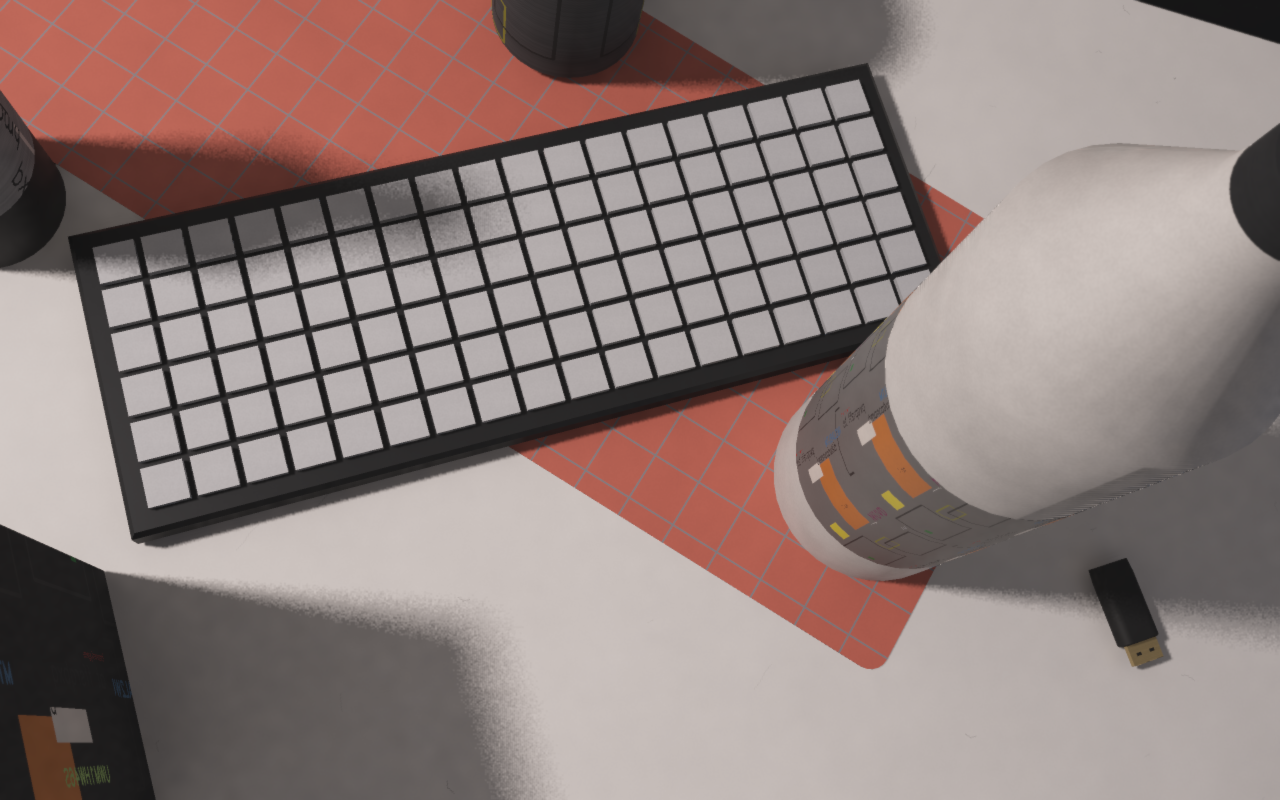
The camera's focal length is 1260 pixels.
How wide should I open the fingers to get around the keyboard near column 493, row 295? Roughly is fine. 13cm
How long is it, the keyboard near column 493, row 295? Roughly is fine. 36cm
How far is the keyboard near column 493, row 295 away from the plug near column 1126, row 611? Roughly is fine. 30cm
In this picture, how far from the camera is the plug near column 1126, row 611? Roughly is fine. 54cm
